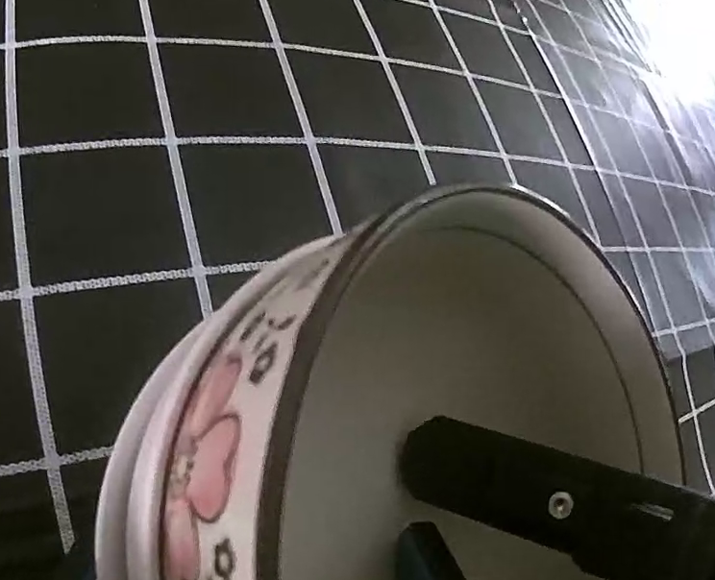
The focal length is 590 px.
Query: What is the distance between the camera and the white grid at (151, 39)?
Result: 6 in
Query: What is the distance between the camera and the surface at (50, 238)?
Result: 5 in
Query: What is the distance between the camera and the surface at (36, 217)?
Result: 5 in
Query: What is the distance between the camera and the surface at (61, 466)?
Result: 4 in
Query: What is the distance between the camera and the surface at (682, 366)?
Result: 11 in
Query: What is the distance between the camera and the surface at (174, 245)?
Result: 6 in
